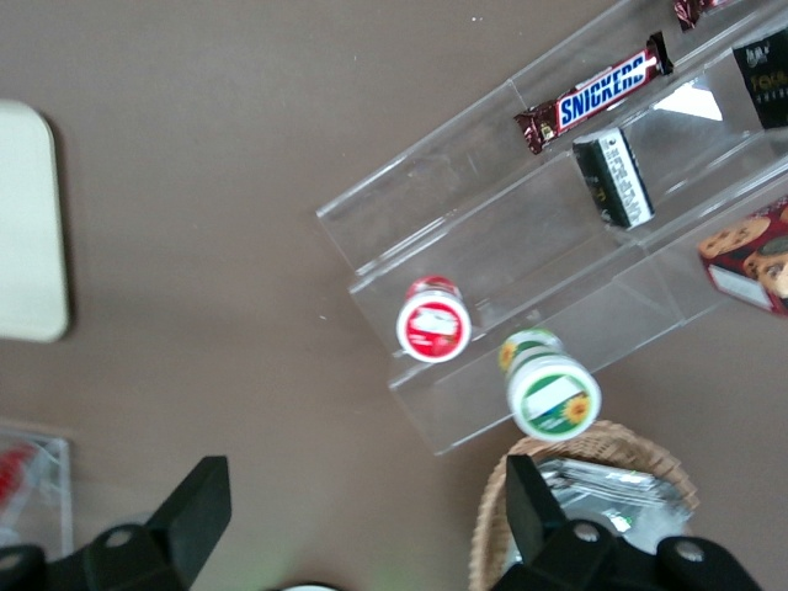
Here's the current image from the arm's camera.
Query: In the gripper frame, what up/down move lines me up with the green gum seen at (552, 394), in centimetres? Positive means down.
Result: 2.9
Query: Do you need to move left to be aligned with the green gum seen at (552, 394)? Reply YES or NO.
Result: NO
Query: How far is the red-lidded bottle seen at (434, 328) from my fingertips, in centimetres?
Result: 21.2
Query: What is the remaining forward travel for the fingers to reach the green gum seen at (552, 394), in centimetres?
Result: 14.6
